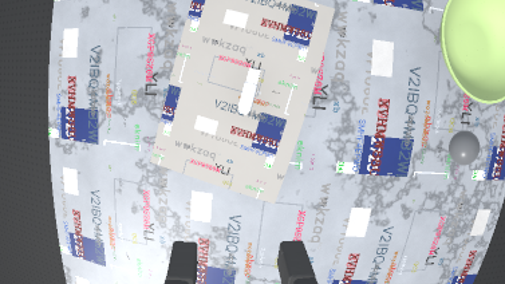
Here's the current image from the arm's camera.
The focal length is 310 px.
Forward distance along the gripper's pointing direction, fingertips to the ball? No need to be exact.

Approx. 141 millimeters.

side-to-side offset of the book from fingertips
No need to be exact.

Probably 8 millimeters left.

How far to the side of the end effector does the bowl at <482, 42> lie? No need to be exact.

For the bowl: 308 millimeters right.

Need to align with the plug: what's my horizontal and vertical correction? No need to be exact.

Shift it 23 millimeters right and 27 millimeters up.

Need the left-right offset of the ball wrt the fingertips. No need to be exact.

About 258 millimeters right, I think.

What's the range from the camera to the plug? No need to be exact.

Its depth is about 308 millimeters.

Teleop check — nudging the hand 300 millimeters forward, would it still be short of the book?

No.

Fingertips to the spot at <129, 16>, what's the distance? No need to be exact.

Looks like 311 millimeters.

